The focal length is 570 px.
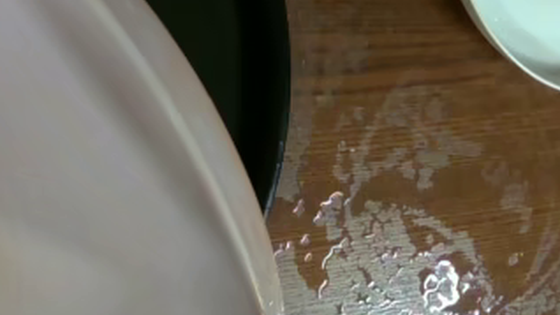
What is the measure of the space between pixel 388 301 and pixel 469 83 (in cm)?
11.8

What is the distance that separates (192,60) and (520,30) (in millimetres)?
169

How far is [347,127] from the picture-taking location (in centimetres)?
27.1

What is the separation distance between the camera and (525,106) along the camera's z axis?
301 millimetres

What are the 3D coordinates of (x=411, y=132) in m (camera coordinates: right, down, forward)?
(0.065, -0.012, 0.282)

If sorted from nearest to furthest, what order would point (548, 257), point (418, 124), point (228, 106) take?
point (228, 106), point (418, 124), point (548, 257)

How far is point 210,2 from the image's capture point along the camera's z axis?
0.239 metres

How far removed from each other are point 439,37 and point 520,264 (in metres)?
0.133

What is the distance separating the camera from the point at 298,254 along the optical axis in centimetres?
27.1

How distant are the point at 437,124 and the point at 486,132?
3.0 cm

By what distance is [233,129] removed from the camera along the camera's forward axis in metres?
0.250

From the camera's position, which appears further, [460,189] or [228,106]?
[460,189]

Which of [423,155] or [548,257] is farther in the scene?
[548,257]

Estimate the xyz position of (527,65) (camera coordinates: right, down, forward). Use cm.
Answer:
(12.3, -4.6, 28.4)

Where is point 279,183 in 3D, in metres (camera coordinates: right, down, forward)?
(0.000, 0.012, 0.264)

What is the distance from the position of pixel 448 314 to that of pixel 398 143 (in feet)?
0.319

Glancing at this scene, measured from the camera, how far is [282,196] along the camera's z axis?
265mm

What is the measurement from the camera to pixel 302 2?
25.7cm

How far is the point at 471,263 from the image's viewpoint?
30.3 centimetres

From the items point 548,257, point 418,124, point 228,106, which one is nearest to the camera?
point 228,106

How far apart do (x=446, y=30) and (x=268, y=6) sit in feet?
0.325

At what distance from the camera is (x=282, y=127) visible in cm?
23.9
